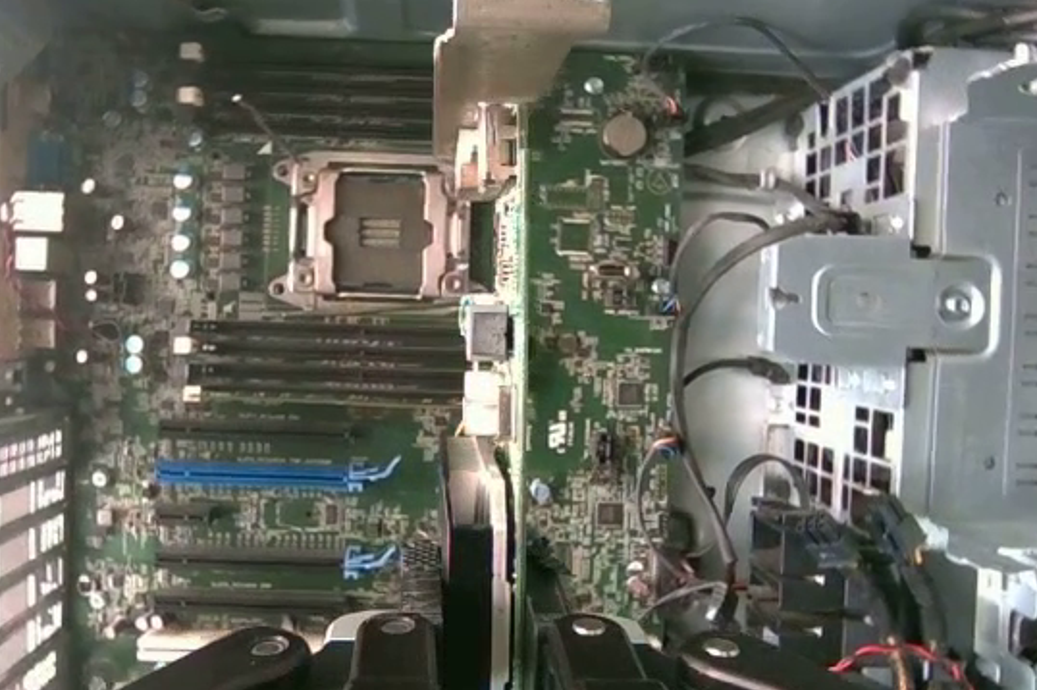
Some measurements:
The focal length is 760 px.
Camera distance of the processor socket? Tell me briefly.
Looks like 0.358 metres.
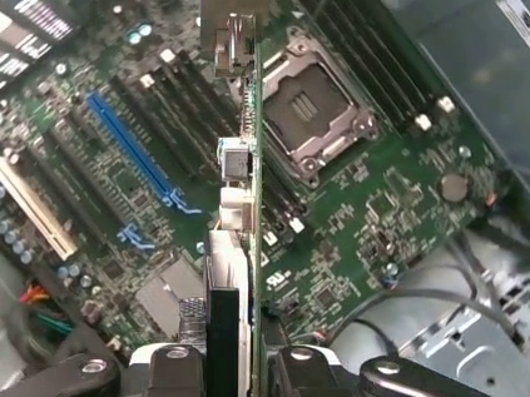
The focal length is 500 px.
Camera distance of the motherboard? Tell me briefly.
Looks like 0.359 metres.
